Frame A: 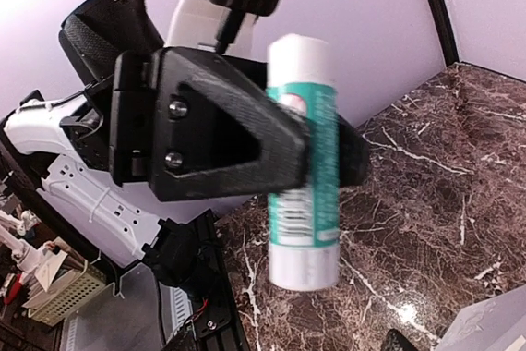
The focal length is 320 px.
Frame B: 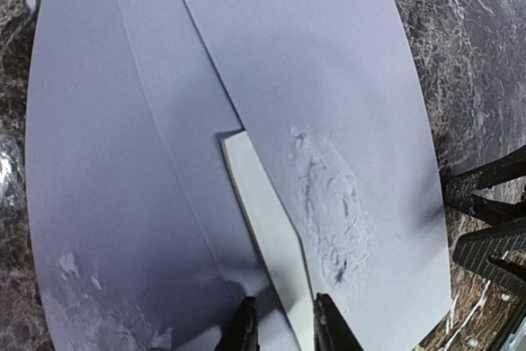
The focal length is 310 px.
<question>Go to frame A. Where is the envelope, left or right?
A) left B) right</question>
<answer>B) right</answer>
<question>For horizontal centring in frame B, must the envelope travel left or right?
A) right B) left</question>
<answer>A) right</answer>
